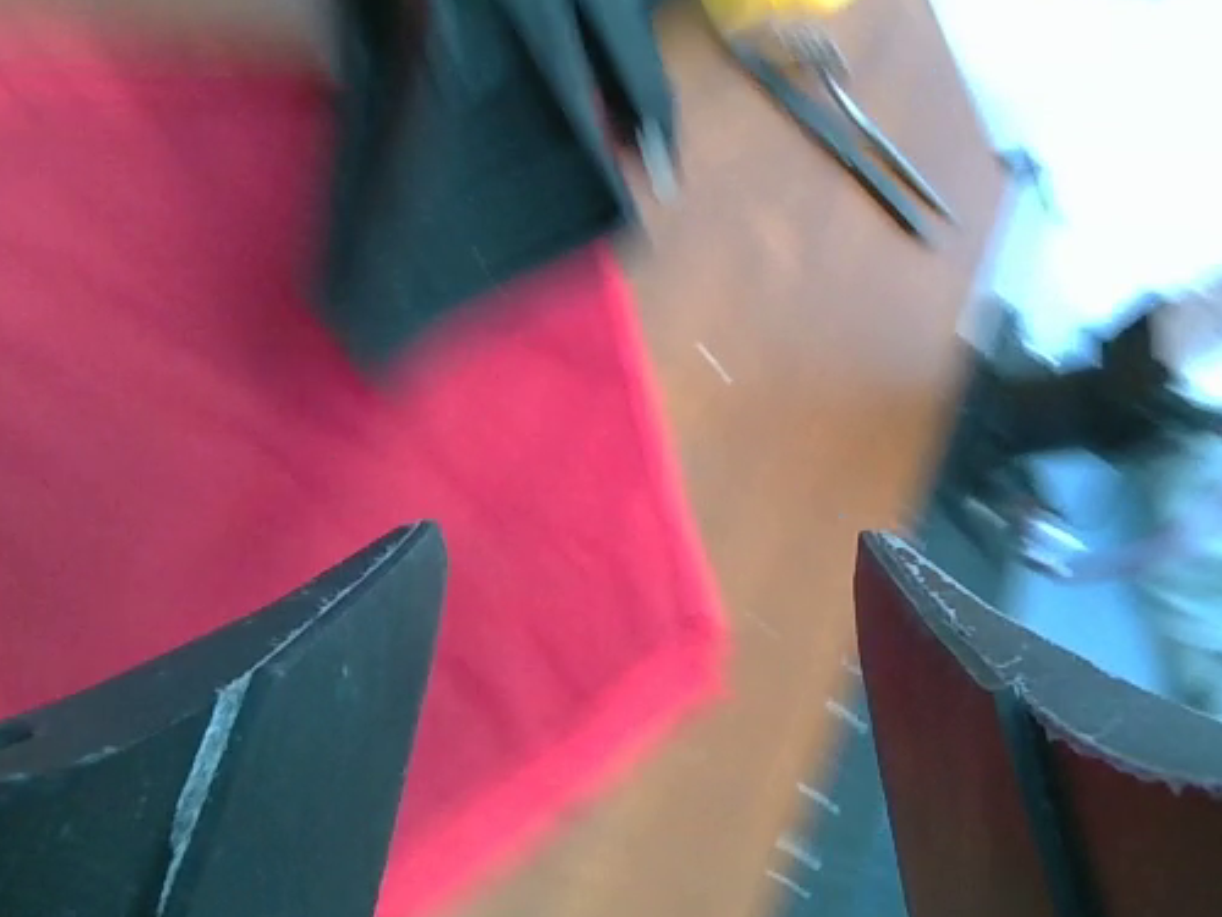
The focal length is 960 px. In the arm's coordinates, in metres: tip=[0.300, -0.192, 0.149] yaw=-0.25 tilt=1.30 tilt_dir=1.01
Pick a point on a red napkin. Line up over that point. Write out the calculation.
Red napkin: pixel (140, 443)
Spot straight below the gripper: (238, 605)
Offset right in the picture ≈ -0.030 m
Offset up in the picture ≈ 0.036 m
Picture right, in the arm's axes = (cos(yaw), sin(yaw)) = (cos(-0.25), sin(-0.25)) = (0.969, -0.247)
Picture up, in the arm's axes = (-sin(yaw), cos(yaw)) = (0.247, 0.969)
Move = offset right * picture right + offset up * picture up = -0.030 * (0.969, -0.247) + 0.036 * (0.247, 0.969) = (-0.020, 0.042) m
New position = tip + move = (0.300, -0.192) + (-0.020, 0.042) = (0.280, -0.150) m
Length of the move = sqrt((-0.020)^2 + 0.042^2) = 0.047 m
Lined up before the move (within 0.02 m)? 0.047 >= 0.02, so no
